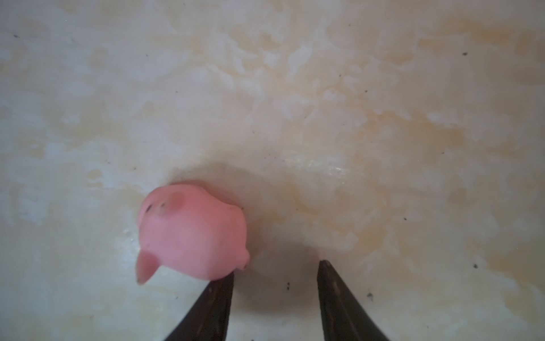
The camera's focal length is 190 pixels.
How far off are the gripper fingertips from the loose pig seen at (192, 233) (centimetres)? Use a full sentence.
The loose pig seen at (192, 233) sits 4.5 cm from the gripper's fingertips.
